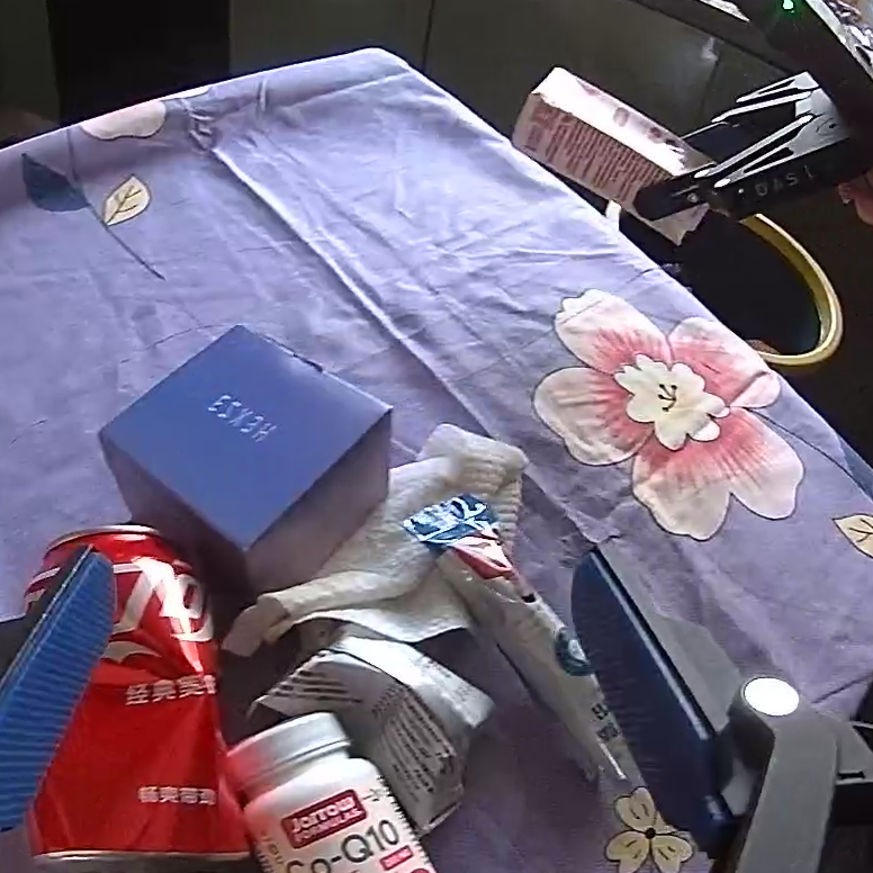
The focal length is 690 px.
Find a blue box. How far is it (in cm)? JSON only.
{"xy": [248, 452], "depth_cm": 23.0}
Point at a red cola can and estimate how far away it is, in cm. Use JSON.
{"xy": [135, 722], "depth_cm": 17.1}
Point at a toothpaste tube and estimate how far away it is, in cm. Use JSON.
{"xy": [518, 621], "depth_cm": 22.1}
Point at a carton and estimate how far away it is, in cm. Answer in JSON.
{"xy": [585, 137], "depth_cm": 33.2}
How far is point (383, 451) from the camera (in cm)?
25.1
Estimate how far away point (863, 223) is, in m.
0.683
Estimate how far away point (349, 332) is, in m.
0.353
